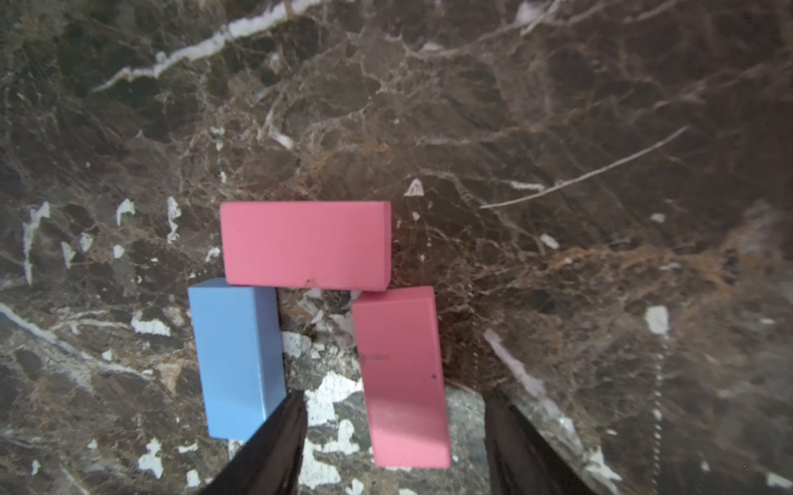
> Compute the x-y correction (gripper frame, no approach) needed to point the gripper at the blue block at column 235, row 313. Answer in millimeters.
You'd move 60 millimetres to the left and 21 millimetres up.
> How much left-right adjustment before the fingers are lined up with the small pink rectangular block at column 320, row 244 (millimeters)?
Probably 26 millimetres to the left.
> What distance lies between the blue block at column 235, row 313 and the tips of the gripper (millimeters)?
The blue block at column 235, row 313 is 67 millimetres away.
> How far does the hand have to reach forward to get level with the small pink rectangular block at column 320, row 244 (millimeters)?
Still 23 millimetres.
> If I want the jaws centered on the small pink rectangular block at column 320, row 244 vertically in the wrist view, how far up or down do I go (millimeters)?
Just 46 millimetres up.
